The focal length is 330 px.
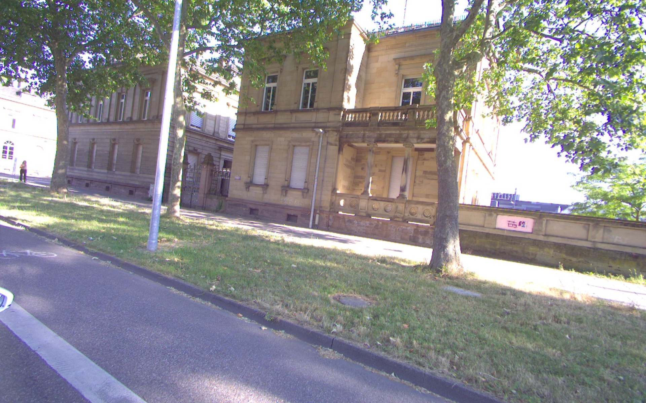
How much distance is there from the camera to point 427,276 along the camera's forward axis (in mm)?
7240

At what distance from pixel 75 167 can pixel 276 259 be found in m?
30.9

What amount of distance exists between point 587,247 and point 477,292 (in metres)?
6.90

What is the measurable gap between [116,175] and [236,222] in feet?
55.4

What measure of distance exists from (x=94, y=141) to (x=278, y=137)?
19995mm

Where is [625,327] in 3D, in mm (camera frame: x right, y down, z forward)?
(4541, 1697, 5009)

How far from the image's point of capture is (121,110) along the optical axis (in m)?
26.9

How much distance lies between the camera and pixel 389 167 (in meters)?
16.1

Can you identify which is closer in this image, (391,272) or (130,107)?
(391,272)

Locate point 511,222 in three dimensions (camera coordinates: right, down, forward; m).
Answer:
(6.69, 0.40, 11.85)

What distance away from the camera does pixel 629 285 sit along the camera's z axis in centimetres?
907

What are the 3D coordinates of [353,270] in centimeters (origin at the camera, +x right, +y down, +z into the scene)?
(62, 124, 713)

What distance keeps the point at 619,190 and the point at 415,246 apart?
9.83m

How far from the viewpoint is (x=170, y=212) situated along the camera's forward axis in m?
12.8

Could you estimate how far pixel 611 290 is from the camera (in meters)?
7.95

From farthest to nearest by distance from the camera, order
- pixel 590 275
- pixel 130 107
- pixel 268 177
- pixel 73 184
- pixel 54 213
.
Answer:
1. pixel 73 184
2. pixel 130 107
3. pixel 268 177
4. pixel 54 213
5. pixel 590 275

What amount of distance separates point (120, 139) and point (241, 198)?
1394 cm

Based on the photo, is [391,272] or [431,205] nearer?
[391,272]

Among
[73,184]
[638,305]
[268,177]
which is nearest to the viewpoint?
[638,305]

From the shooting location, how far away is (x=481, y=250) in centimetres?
1220

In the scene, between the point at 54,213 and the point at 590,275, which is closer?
the point at 590,275

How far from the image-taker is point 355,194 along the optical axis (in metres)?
17.0

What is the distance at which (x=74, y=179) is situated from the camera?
29.4 metres
